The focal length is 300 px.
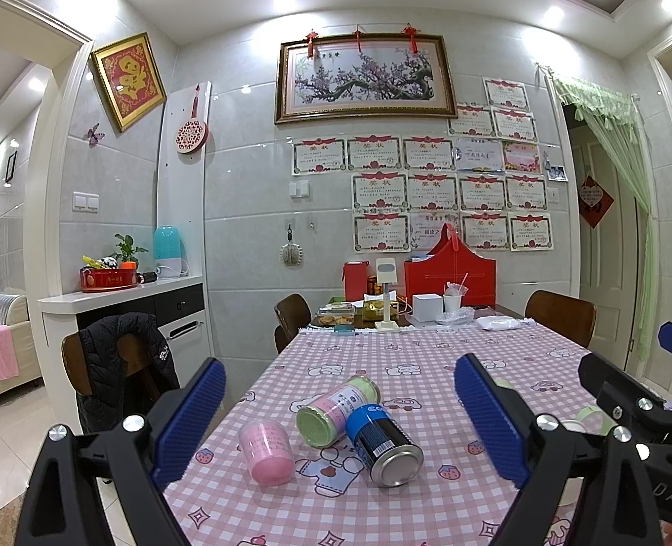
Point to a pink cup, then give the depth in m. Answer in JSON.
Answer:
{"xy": [267, 459], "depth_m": 0.293}

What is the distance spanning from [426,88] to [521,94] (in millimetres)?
598

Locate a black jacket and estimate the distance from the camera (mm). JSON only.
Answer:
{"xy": [119, 370], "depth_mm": 754}

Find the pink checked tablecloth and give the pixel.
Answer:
(386, 537)

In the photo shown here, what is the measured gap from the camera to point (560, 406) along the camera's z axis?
38.6cm

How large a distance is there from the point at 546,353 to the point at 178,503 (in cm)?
82.5

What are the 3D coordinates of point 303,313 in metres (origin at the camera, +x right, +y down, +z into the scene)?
(-0.138, 0.170, 1.269)

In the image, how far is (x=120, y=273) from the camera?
3.413 feet

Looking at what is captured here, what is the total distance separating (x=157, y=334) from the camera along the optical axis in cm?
94.5

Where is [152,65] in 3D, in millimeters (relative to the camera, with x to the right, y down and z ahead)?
(-1154, -1305, 1319)

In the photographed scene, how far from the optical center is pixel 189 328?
1439 millimetres

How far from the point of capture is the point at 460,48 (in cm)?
132.9

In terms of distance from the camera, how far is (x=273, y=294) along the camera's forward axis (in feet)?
5.162

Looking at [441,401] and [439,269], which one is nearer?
[441,401]

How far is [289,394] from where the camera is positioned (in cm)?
56.0

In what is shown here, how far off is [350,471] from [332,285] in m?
1.220

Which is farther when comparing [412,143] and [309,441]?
[412,143]

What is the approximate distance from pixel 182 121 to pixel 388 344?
5.636ft

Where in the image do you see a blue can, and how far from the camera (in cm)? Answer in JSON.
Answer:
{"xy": [386, 448], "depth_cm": 28.9}

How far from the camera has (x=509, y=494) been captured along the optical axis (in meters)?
0.236

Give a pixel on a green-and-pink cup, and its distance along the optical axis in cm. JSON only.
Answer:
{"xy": [336, 414], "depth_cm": 38.3}

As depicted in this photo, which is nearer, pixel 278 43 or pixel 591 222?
pixel 278 43
